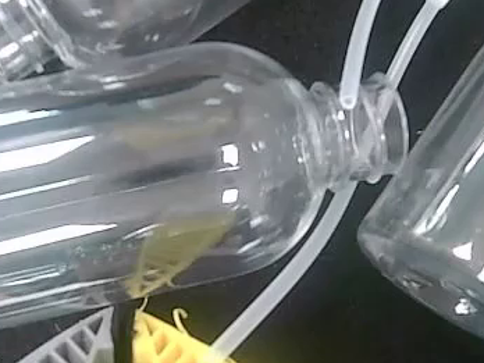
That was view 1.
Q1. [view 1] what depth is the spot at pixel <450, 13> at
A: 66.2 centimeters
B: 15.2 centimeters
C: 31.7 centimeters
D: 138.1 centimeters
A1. B

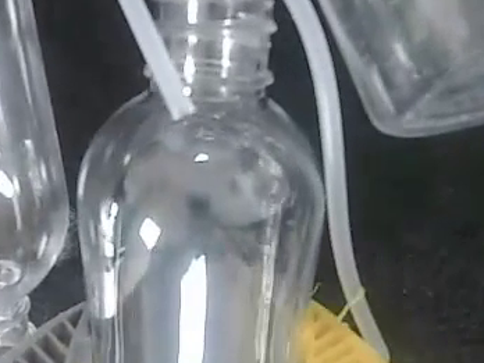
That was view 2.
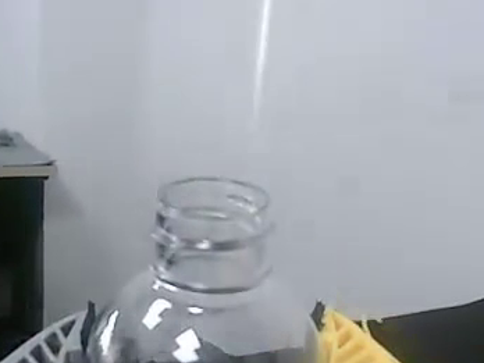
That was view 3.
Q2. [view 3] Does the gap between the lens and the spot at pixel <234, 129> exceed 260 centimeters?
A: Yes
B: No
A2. B

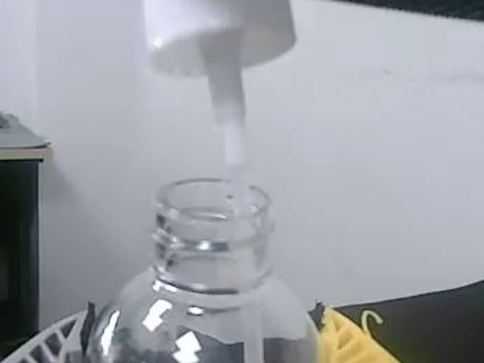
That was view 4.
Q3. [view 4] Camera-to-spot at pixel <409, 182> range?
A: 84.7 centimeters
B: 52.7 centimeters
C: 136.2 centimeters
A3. A

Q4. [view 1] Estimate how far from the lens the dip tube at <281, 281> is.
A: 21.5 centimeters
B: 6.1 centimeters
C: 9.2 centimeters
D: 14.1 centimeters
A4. D

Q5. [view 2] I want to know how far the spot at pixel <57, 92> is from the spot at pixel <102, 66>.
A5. 1.2 centimeters

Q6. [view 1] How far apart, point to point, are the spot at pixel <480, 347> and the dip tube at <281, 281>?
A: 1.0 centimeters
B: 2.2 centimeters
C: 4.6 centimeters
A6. C

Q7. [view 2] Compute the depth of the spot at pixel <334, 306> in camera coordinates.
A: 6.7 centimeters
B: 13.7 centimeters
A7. B

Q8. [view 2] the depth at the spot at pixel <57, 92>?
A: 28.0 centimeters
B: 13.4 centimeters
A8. B

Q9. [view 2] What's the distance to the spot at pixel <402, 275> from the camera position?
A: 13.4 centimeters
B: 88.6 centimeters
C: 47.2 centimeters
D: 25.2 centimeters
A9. A

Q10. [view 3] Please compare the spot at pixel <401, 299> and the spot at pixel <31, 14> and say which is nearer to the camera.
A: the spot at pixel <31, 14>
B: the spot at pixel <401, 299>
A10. B

